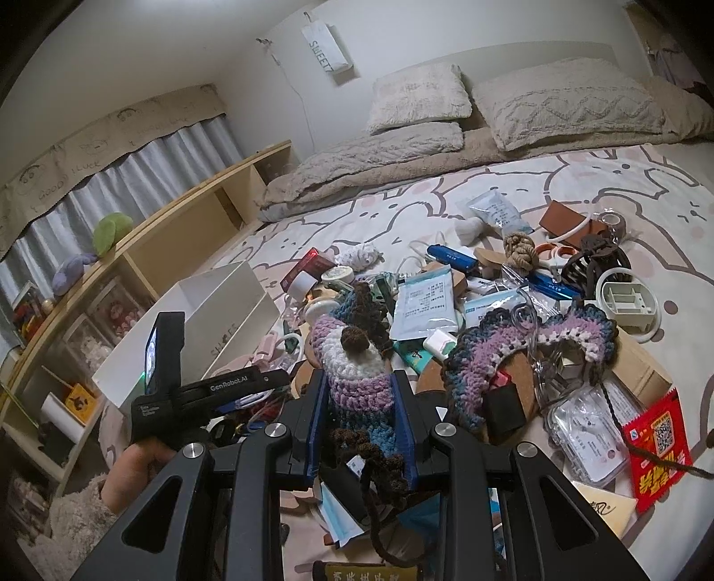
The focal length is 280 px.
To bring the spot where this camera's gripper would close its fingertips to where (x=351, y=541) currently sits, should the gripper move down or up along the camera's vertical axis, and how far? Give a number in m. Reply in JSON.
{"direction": "down", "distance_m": 0.133}

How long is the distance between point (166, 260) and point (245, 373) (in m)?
1.033

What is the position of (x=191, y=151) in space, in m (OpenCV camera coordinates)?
(-0.857, -0.792, 1.040)

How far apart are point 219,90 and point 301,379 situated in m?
1.752

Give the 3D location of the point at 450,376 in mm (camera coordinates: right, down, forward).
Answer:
(61, 47, 177)

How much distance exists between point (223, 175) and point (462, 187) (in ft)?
2.931

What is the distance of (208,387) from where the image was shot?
0.636 feet

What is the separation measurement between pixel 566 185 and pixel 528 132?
31.1 centimetres

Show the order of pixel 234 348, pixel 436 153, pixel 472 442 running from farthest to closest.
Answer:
pixel 436 153, pixel 234 348, pixel 472 442

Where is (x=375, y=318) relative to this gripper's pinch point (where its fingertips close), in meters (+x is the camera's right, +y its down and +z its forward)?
(0.007, -0.031, 0.014)

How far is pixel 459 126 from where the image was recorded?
2.453ft

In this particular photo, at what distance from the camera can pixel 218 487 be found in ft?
0.201

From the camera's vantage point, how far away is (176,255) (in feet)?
3.194

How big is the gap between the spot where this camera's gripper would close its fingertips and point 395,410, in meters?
0.030

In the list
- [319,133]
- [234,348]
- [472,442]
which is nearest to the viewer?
[472,442]

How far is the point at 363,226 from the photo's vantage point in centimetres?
63.3

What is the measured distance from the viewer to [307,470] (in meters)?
0.068

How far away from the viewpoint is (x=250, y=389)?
0.218 metres

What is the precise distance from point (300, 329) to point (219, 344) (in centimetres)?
12.3

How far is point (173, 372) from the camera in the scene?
0.190 metres

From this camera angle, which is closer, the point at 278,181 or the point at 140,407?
the point at 140,407

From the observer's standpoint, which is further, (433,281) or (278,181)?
(278,181)

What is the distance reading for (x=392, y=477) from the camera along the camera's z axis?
92mm

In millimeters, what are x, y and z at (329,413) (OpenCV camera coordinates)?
(-13, 44, 109)

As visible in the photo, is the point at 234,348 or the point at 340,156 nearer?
the point at 234,348

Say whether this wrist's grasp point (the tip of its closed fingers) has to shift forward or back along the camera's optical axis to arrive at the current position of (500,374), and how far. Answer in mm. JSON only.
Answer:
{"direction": "forward", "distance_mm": 44}

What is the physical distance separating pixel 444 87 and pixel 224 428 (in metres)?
1.096
